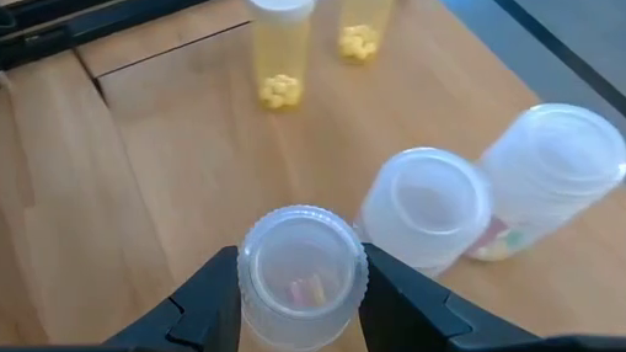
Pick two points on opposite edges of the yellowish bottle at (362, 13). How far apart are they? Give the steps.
True span ~ 2.3 cm
Opposite edges: (342, 10), (389, 19)
Span in the image = sqrt((389 - 342)**2 + (19 - 10)**2) = 48 px
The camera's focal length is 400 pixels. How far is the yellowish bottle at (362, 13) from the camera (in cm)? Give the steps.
Distance = focal length * true span / span in the image = 400 * 2.3 / 48 = 19.2 cm
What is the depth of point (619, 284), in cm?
15.6
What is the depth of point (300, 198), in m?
0.177
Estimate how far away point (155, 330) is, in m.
0.062
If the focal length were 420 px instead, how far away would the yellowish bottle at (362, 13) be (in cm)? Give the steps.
Distance = focal length * true span / span in the image = 420 * 2.3 / 48 = 20.1 cm
